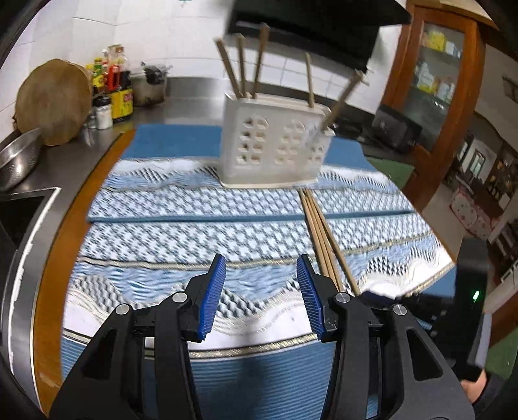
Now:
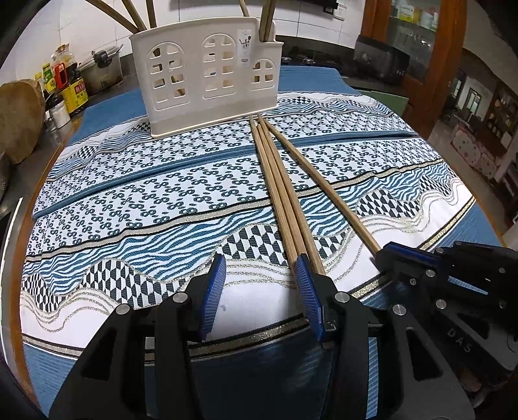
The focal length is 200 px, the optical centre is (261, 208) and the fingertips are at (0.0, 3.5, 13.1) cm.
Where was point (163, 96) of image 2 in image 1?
[242, 157]
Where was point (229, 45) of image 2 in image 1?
[300, 131]
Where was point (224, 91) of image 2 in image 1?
[286, 165]
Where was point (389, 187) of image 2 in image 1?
[388, 255]
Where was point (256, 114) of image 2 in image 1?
[303, 186]
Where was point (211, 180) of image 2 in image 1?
[278, 236]
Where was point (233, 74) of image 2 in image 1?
[297, 153]
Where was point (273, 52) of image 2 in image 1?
[325, 140]
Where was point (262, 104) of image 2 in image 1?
[307, 177]
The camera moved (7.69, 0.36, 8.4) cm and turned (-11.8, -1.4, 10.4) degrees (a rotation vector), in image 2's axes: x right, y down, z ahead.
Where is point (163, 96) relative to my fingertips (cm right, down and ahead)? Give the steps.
Match in image 1: (242, 157)
Lens distortion: too large to triangulate
Depth ≈ 18.7 cm
Right of the camera ≈ -11.6 cm
Down from the camera ≈ -13.3 cm
Offset = (right, down, depth) - fingertips = (-11.6, -13.3, 18.7) - (0.0, 3.5, 13.1) = (-11.6, -16.8, 5.6) cm
Between the fingers? no
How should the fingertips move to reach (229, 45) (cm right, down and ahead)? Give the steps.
Match in image 1: (300, 131)
Lens distortion: too large to triangulate
Depth ≈ 17.1 cm
Right of the camera ≈ -3.7 cm
Down from the camera ≈ -18.9 cm
Offset = (right, down, depth) - fingertips = (-3.7, -18.9, 17.1) - (0.0, 3.5, 13.1) = (-3.7, -22.4, 4.0) cm
Between the fingers? no
